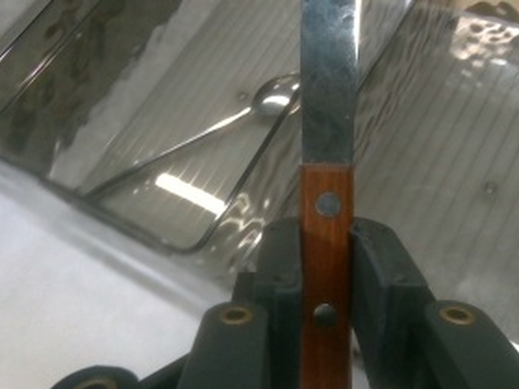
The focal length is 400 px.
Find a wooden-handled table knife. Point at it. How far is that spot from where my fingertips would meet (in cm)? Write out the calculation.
Where the fingertips would meet: pixel (320, 246), depth ~ 11.2 cm
Wooden-handled table knife: pixel (325, 230), depth ~ 8.4 cm
Forward = object depth - fingertip depth = 8.4 - 11.2 = -2.8 cm
Right of the fingertips ~ -0.1 cm
Down from the fingertips ~ -0.5 cm
Distance = sqrt(forward**2 + right**2 + down**2) = sqrt((-2.8)**2 + (-0.1)**2 + (-0.5)**2) = 2.8 cm
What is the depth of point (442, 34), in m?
0.29
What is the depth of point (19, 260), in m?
0.27
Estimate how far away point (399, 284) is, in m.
0.07
